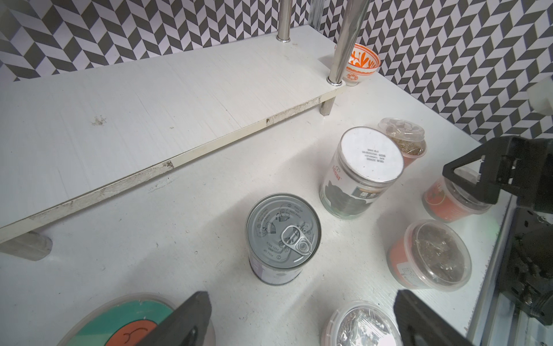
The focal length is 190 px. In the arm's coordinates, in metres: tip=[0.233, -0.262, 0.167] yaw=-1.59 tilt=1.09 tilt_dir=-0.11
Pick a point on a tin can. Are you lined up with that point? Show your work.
Tin can: pixel (283, 224)
Spot straight below the gripper: (269, 312)
Offset right in the picture ≈ 0.004 m
Offset up in the picture ≈ 0.065 m
Picture right, in the arm's axes = (cos(yaw), sin(yaw)) = (cos(-1.59), sin(-1.59)) = (-0.019, -1.000)
Picture up, in the arm's axes = (-sin(yaw), cos(yaw)) = (1.000, -0.019)
Move = offset right × picture right + offset up × picture up = 0.004 × (-0.019, -1.000) + 0.065 × (1.000, -0.019) = (0.065, -0.005) m
Target = tip + move = (0.233, -0.262) + (0.065, -0.005) = (0.298, -0.267) m
Distance to move = √(0.065² + (-0.005)²) = 0.065 m
Lined up (within 0.02 m)? 0.065 ≥ 0.02, so no
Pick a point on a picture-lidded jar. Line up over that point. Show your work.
Picture-lidded jar: pixel (365, 168)
Spot straight below the gripper: (269, 312)
Offset right in the picture ≈ 0.096 m
Offset up in the picture ≈ 0.128 m
Picture right, in the arm's axes = (cos(yaw), sin(yaw)) = (cos(-1.59), sin(-1.59)) = (-0.019, -1.000)
Picture up, in the arm's axes = (-sin(yaw), cos(yaw)) = (1.000, -0.019)
Move = offset right × picture right + offset up × picture up = 0.096 × (-0.019, -1.000) + 0.128 × (1.000, -0.019) = (0.126, -0.098) m
Target = tip + move = (0.233, -0.262) + (0.126, -0.098) = (0.359, -0.360) m
Distance to move = √(0.126² + (-0.098)²) = 0.160 m
Lined up before the move (within 0.02 m)? 0.160 ≥ 0.02, so no
